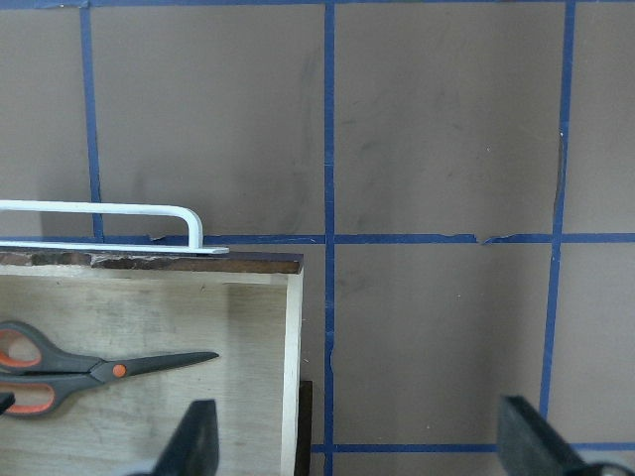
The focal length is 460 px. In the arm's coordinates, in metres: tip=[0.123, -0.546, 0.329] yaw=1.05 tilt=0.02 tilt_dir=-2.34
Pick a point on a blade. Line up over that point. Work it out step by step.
Blade: pixel (111, 371)
Spot straight below the gripper: (337, 265)
Gap right in the picture ≈ -0.181 m
Gap up in the picture ≈ -0.060 m
Picture right, in the arm's axes = (cos(yaw), sin(yaw)) = (cos(1.05), sin(1.05)) = (0.498, 0.867)
Picture up, in the arm's axes = (-sin(yaw), cos(yaw)) = (-0.867, 0.498)
Move = gap right · picture right + gap up · picture up = -0.181 · (0.498, 0.867) + (-0.060) · (-0.867, 0.498) = (-0.038, -0.187) m
Goal = tip + move = (0.123, -0.546) + (-0.038, -0.187) = (0.085, -0.733) m
Distance to move = √((-0.038)² + (-0.187)²) = 0.191 m
Lined up before moving (within 0.02 m)? 0.191 ≥ 0.02, so no
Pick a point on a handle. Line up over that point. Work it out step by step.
Handle: pixel (16, 205)
Spot straight below the gripper: (337, 265)
Gap right in the picture ≈ -0.236 m
Gap up in the picture ≈ 0.072 m
Picture right, in the arm's axes = (cos(yaw), sin(yaw)) = (cos(1.05), sin(1.05)) = (0.498, 0.867)
Picture up, in the arm's axes = (-sin(yaw), cos(yaw)) = (-0.867, 0.498)
Move = gap right · picture right + gap up · picture up = -0.236 · (0.498, 0.867) + 0.072 · (-0.867, 0.498) = (-0.180, -0.169) m
Goal = tip + move = (0.123, -0.546) + (-0.180, -0.169) = (-0.057, -0.715) m
Distance to move = √((-0.180)² + (-0.169)²) = 0.247 m
Lined up before moving (within 0.02 m)? 0.247 ≥ 0.02, so no
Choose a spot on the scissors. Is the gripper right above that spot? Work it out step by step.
Scissors: pixel (56, 372)
Spot straight below the gripper: (337, 265)
Gap right in the picture ≈ -0.226 m
Gap up in the picture ≈ -0.060 m
Picture right, in the arm's axes = (cos(yaw), sin(yaw)) = (cos(1.05), sin(1.05)) = (0.498, 0.867)
Picture up, in the arm's axes = (-sin(yaw), cos(yaw)) = (-0.867, 0.498)
Move = gap right · picture right + gap up · picture up = -0.226 · (0.498, 0.867) + (-0.060) · (-0.867, 0.498) = (-0.061, -0.226) m
Goal = tip + move = (0.123, -0.546) + (-0.061, -0.226) = (0.062, -0.772) m
Distance to move = √((-0.061)² + (-0.226)²) = 0.234 m
Lined up (within 0.02 m)? 0.234 ≥ 0.02, so no
